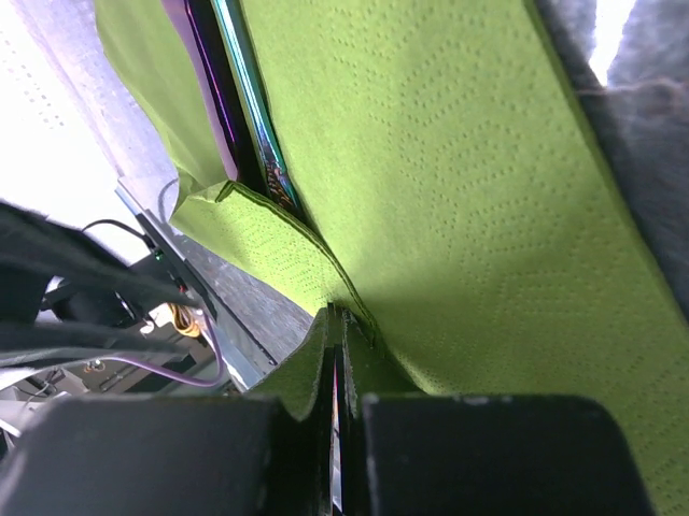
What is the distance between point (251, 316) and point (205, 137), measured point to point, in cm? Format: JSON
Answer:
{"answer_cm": 18.9}
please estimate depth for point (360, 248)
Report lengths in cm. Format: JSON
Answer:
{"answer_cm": 11.2}
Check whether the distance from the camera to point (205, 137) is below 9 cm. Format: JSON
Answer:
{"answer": false}
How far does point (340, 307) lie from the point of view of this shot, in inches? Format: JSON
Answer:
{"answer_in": 5.5}
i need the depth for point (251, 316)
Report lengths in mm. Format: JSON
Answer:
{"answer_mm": 322}
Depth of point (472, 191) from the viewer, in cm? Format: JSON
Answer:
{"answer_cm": 7.1}
